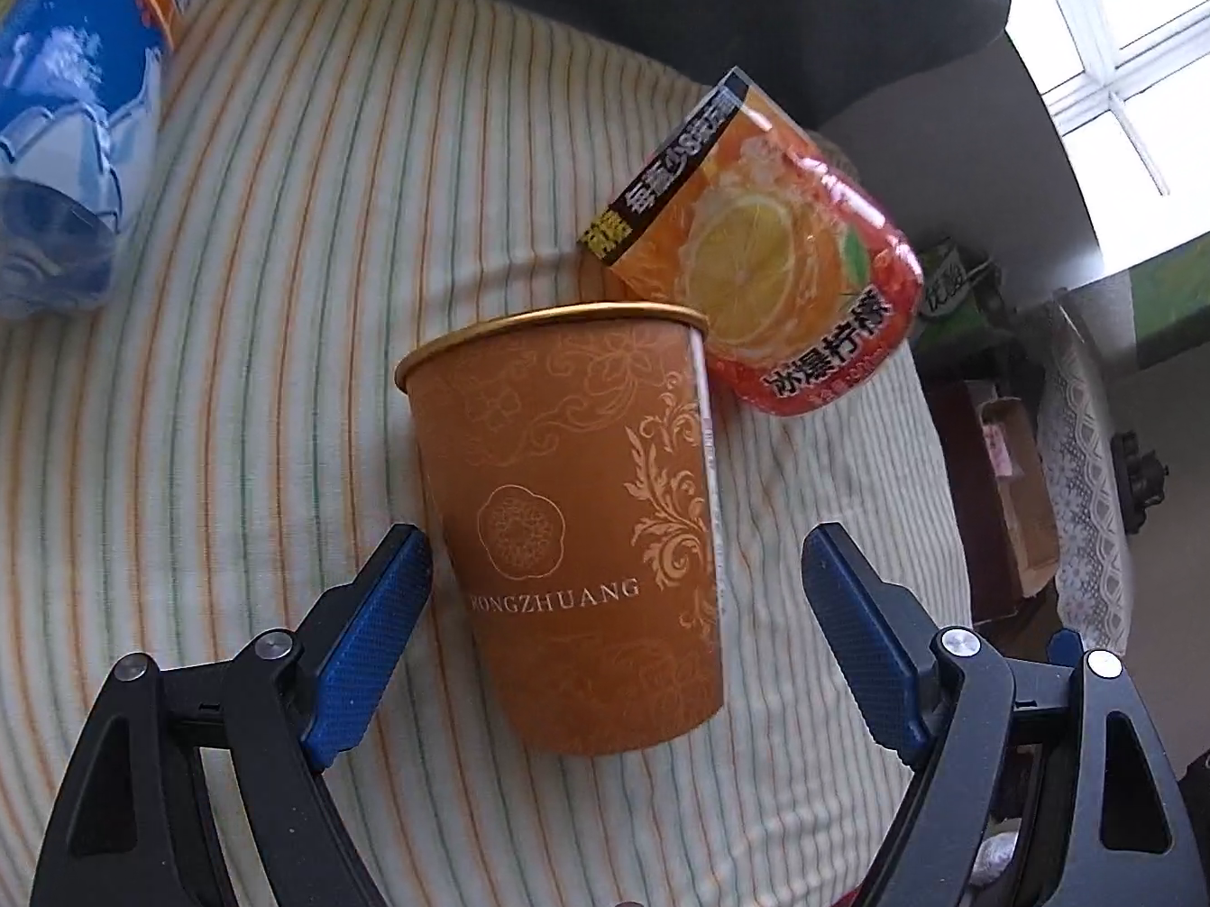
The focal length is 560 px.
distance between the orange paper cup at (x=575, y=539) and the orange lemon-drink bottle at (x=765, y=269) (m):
0.104
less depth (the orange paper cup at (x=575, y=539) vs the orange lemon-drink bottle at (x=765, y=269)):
orange paper cup
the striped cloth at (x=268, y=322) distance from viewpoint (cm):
12.5
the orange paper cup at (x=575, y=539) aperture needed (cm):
5.5
